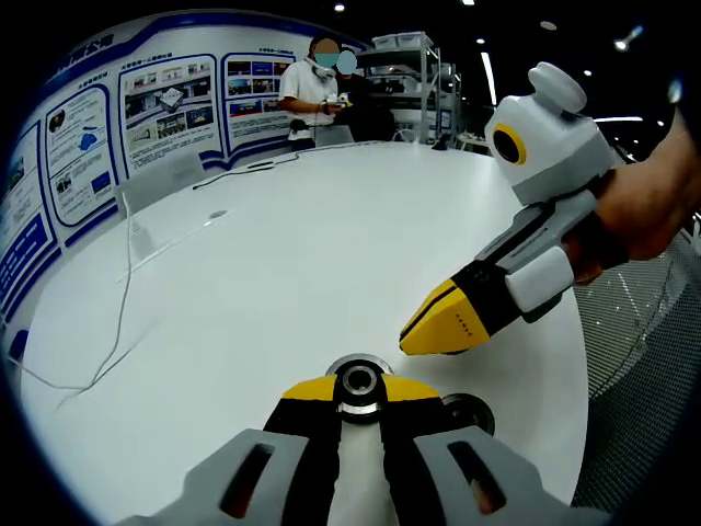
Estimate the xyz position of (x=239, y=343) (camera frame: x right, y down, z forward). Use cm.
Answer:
(-9.4, 6.1, 16.5)

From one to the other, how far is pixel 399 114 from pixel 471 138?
2.934 m

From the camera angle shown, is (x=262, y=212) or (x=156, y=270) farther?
(x=262, y=212)

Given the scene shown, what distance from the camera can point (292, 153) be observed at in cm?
106.8

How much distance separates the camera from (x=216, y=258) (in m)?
0.272

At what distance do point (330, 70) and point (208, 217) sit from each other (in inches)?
55.33

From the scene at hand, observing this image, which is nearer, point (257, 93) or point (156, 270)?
point (156, 270)

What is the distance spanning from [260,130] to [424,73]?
176.4 centimetres

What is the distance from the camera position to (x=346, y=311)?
0.193m

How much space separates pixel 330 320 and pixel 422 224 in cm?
21.5

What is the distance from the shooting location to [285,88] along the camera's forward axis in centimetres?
111.2

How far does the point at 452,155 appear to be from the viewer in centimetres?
100.5

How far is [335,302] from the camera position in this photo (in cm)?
20.3

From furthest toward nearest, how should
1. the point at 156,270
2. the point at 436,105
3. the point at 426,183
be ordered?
the point at 436,105
the point at 426,183
the point at 156,270

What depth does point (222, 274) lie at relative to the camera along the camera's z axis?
0.792ft

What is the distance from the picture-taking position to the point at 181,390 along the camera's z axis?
0.399 ft

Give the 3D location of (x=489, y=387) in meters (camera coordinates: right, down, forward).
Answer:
(0.093, 0.082, 0.127)
